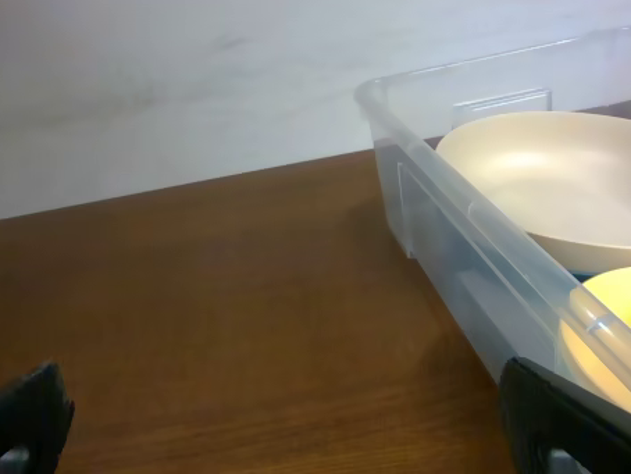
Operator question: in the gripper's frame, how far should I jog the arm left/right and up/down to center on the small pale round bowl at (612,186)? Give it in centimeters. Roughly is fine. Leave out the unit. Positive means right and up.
(27, -6)
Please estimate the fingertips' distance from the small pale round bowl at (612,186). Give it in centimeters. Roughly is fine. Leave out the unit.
40
